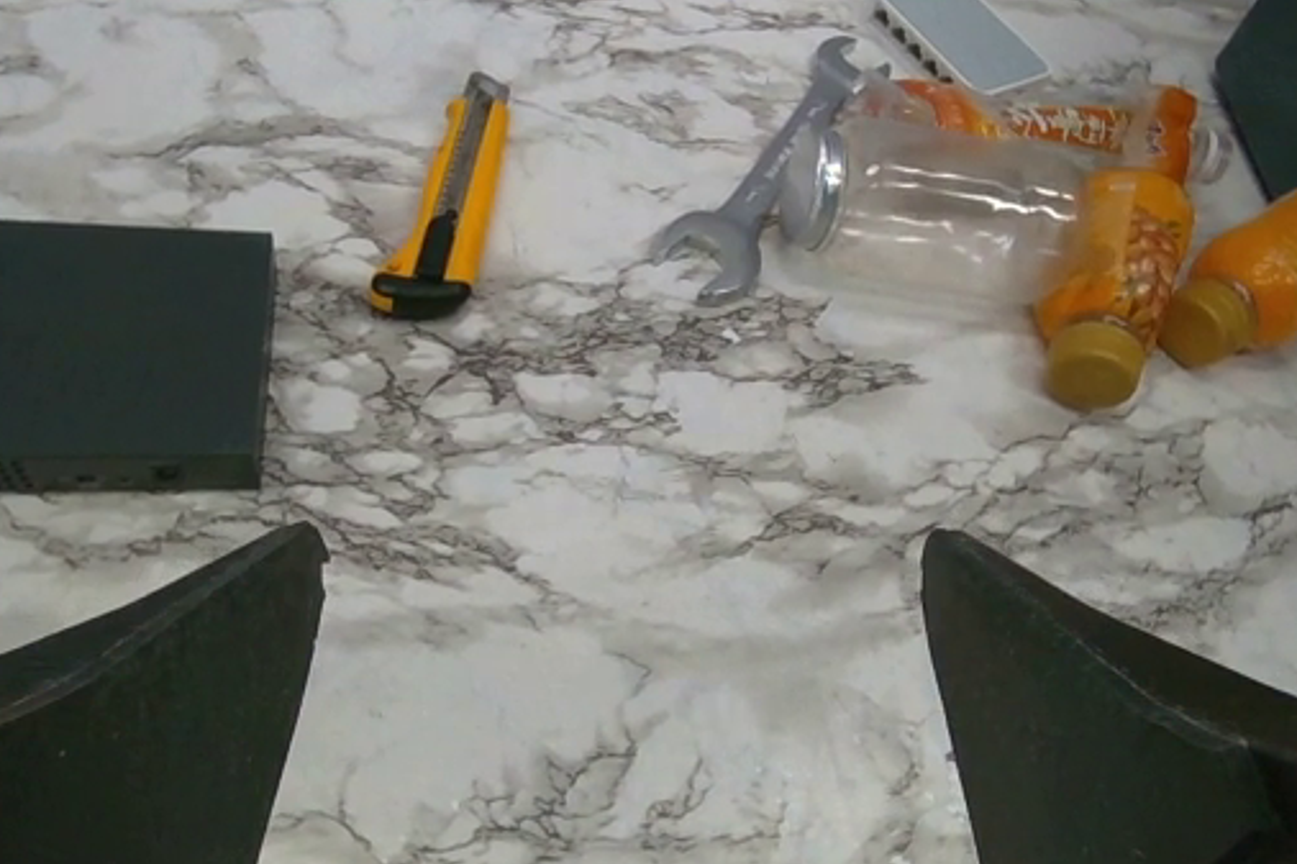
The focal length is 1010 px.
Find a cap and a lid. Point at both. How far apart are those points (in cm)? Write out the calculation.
Cap: pixel (816, 170), depth ≈ 43.2 cm
Lid: pixel (1095, 360), depth ≈ 43.9 cm
Gap across the image ≈ 14.8 cm
Depth gap = 43.9 - 43.2 = 0.7 cm
Distance = sqrt(gap across the image^2 + depth gap^2) = sqrt(14.8^2 + 0.7^2) = 14.8 cm
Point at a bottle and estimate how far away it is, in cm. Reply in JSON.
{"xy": [1293, 265], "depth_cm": 47.6}
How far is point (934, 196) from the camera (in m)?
0.443
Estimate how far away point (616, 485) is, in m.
0.392
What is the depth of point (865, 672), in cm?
37.5
